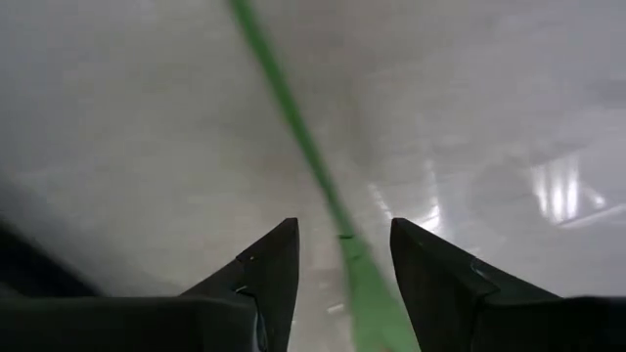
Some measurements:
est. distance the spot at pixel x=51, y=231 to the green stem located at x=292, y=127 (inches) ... 4.3
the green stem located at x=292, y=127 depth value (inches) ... 4.4
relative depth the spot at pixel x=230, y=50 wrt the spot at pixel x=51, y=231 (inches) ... -1.3
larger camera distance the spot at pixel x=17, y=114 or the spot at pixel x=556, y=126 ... spot at pixel x=556, y=126
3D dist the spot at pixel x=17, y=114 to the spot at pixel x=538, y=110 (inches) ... 7.0
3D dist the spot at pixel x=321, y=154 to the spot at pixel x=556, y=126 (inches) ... 3.6
